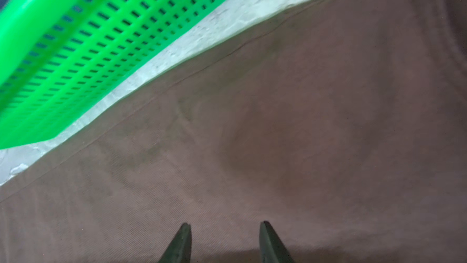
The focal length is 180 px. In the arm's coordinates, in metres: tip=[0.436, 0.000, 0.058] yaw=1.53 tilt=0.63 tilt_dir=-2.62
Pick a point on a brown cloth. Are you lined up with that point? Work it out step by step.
Brown cloth: pixel (318, 127)
Going straight down, the gripper lands at: (241, 206)
Error right in the image: about 0.054 m
Error up in the image: about 0.054 m
Image right, in the arm's axes = (cos(yaw), sin(yaw)) = (cos(1.53), sin(1.53)) = (0.041, 0.999)
Image up, in the arm's axes = (-sin(yaw), cos(yaw)) = (-0.999, 0.041)
Move = error right * image right + error up * image up = 0.054 * (0.041, 0.999) + 0.054 * (-0.999, 0.041) = (-0.052, 0.056) m
New position = tip + move = (0.436, 0.000) + (-0.052, 0.056) = (0.384, 0.056) m
Length of the move = sqrt((-0.052)^2 + 0.056^2) = 0.076 m
Lined up (within 0.02 m)? 0.076 >= 0.02, so no
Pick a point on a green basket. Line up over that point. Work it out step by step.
Green basket: pixel (76, 31)
Going straight down, the gripper lands at: (241, 206)
Error right in the image: about -0.064 m
Error up in the image: about 0.097 m
Image right, in the arm's axes = (cos(yaw), sin(yaw)) = (cos(1.53), sin(1.53)) = (0.041, 0.999)
Image up, in the arm's axes = (-sin(yaw), cos(yaw)) = (-0.999, 0.041)
Move = error right * image right + error up * image up = -0.064 * (0.041, 0.999) + 0.097 * (-0.999, 0.041) = (-0.100, -0.060) m
New position = tip + move = (0.436, 0.000) + (-0.100, -0.060) = (0.336, -0.060) m
Length of the move = sqrt((-0.100)^2 + (-0.060)^2) = 0.117 m
Already lined up (within 0.02 m)? 0.117 >= 0.02, so no
